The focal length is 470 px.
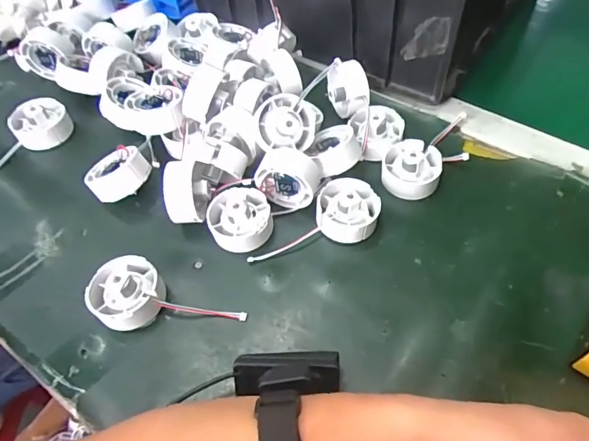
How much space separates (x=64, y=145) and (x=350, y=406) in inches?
16.45

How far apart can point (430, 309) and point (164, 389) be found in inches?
8.26

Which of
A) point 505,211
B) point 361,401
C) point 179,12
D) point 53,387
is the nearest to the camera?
point 361,401

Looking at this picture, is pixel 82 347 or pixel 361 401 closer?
pixel 361 401

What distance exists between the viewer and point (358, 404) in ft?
0.856

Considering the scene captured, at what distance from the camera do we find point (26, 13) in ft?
1.963

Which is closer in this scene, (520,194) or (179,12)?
(520,194)

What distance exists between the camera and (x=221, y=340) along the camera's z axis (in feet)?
1.206

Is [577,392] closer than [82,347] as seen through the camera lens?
Yes

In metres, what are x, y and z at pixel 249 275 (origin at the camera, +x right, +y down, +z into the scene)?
(-0.038, 0.047, 0.397)

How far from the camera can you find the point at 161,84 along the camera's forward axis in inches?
18.96

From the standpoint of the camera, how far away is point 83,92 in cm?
51.0

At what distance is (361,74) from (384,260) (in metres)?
0.190

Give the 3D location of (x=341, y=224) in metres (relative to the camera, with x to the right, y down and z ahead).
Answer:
(0.041, 0.003, 0.401)

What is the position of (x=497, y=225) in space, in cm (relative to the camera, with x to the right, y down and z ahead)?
(17.9, 0.5, 40.4)

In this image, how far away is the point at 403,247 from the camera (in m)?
0.405

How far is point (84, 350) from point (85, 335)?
0.055ft

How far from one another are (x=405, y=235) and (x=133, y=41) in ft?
1.270

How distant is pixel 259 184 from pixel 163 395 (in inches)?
7.41

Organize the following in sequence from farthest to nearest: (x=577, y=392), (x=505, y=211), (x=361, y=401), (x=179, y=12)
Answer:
(x=179, y=12)
(x=505, y=211)
(x=577, y=392)
(x=361, y=401)

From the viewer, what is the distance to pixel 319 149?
0.437m

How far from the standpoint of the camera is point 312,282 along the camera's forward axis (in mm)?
389

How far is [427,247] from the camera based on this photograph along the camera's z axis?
0.402 m
